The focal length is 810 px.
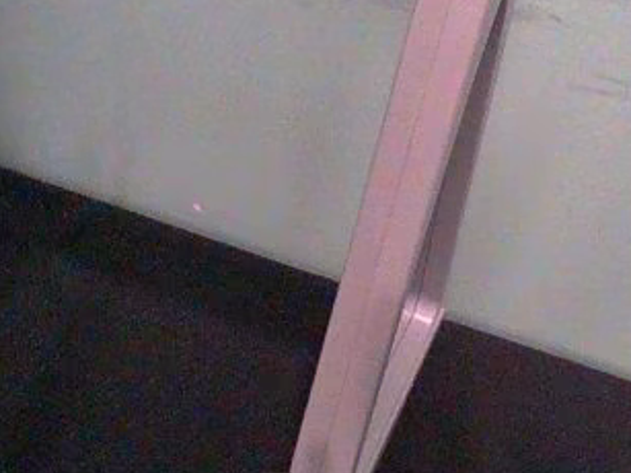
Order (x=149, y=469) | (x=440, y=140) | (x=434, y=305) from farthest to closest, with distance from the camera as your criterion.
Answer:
(x=434, y=305) > (x=149, y=469) > (x=440, y=140)

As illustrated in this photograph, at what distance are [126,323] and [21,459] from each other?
0.089m

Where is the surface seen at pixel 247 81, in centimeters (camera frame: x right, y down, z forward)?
(-3.4, -7.9, 42.3)

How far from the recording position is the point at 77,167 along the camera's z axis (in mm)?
485

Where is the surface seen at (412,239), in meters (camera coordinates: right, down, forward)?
(0.030, 0.001, 0.252)

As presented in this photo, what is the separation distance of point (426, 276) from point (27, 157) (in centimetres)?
25.1

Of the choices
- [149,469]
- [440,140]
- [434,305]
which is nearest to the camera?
[440,140]

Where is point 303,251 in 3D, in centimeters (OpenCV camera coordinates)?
(-0.6, 0.9, 45.6)

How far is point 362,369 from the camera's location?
268 millimetres

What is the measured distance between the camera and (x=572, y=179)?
0.381 meters

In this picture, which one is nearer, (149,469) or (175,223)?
(149,469)

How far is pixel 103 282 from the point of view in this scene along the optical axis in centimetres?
41.6

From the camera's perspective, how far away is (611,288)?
39.9 centimetres

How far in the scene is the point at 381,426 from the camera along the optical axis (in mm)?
333

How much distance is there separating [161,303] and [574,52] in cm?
23.0

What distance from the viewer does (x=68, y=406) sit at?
13.49 inches

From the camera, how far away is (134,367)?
36.6cm

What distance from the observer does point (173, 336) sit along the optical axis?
1.276ft

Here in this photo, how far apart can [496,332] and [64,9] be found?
0.285 metres

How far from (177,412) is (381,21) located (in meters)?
0.200

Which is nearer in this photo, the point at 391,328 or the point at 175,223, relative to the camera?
the point at 391,328

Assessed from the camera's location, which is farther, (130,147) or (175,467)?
(130,147)

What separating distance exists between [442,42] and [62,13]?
0.275m
